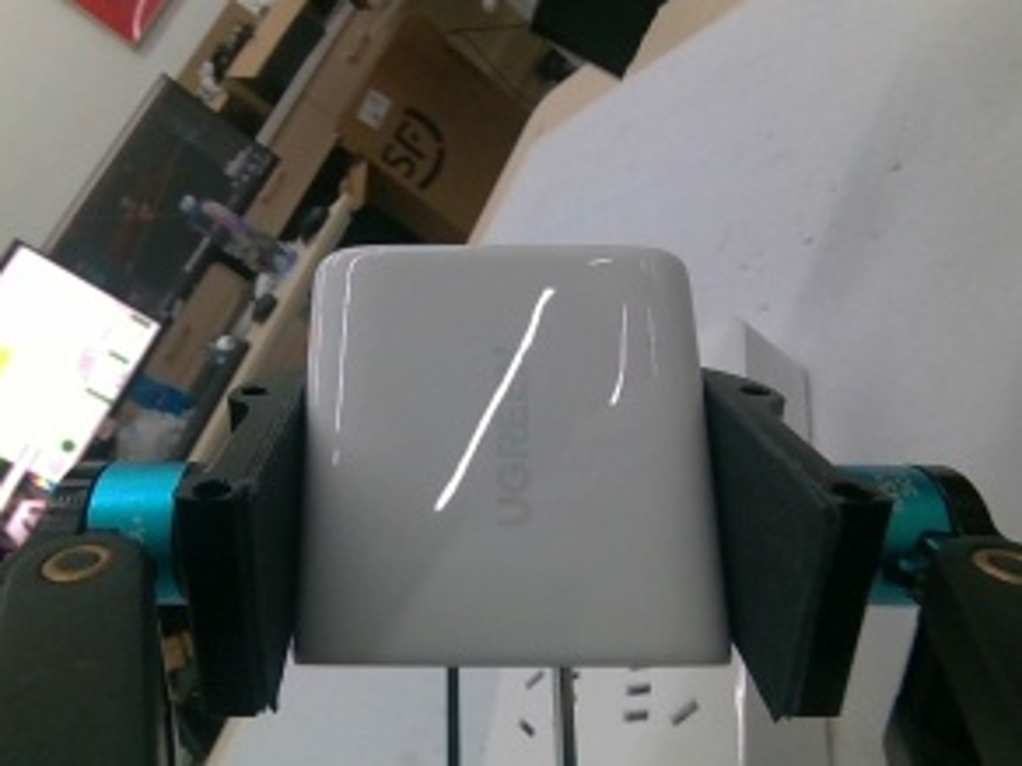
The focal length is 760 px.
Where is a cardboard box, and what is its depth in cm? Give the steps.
Pixel: (432, 120)
Opposite edges: (384, 207), (475, 66)
Size in the image = √((475 - 384)² + (207 - 66)²) = 168 px
Real size ≈ 57.9 cm
Distance = focal length × real size / size in the image = 760 × 57.9 / 168 = 261.9 cm
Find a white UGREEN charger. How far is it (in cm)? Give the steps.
Pixel: (516, 540)
Opposite edges: (512, 246), (512, 662)
Size in the image = 662 - 246 = 416 px
Real size ≈ 4.4 cm
Distance = focal length × real size / size in the image = 760 × 4.4 / 416 = 8.0 cm
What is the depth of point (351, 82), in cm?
258.3
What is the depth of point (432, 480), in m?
0.076
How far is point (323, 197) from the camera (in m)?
2.621
